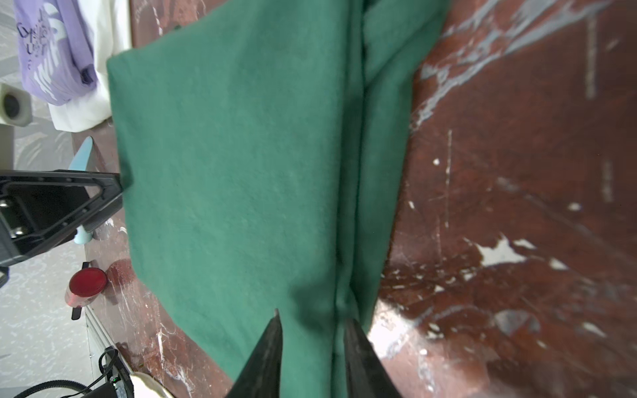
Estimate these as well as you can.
- closest to end effector among the lilac printed t-shirt at pixel 54,48 and the green cloth at pixel 262,105: The green cloth
